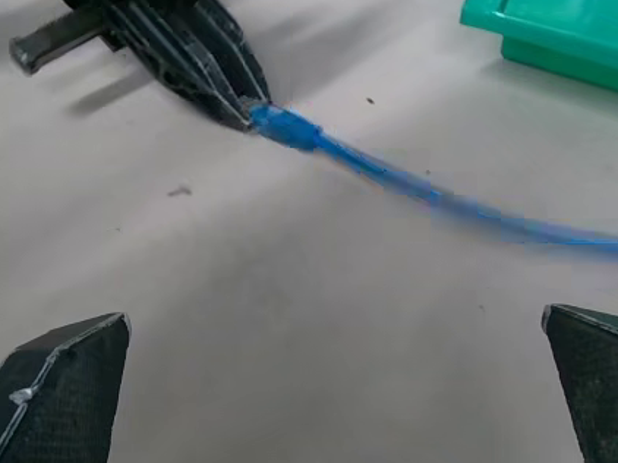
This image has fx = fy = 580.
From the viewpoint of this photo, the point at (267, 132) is 22.0 cm away.
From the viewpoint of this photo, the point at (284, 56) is 25.9 cm away.
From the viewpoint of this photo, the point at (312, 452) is 12.5 cm away.
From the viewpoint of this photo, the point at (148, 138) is 22.5 cm away.
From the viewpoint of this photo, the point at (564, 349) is 9.8 cm away.
